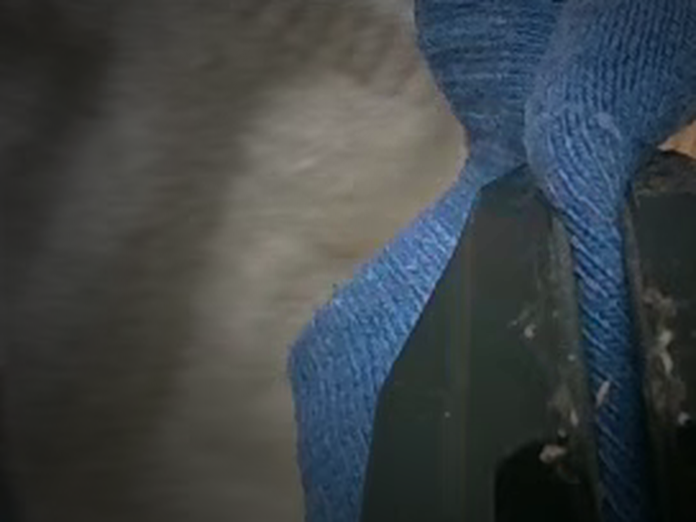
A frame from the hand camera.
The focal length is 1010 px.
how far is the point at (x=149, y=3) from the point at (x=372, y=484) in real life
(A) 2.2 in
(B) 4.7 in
B
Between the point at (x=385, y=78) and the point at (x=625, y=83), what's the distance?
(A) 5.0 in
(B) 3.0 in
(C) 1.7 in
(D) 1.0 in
B
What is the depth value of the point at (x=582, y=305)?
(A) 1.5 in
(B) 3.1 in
B
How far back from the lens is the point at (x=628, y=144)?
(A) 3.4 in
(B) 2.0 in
A
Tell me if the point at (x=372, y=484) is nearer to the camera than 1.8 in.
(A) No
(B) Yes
A
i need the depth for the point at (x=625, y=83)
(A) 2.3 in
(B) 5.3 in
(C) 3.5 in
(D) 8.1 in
C
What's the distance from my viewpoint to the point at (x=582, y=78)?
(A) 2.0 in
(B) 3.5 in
B
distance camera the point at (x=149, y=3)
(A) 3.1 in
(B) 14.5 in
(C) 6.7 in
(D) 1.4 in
C
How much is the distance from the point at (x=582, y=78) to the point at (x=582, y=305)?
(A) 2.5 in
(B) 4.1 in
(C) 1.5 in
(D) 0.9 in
D
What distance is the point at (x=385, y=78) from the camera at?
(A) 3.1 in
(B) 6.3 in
B
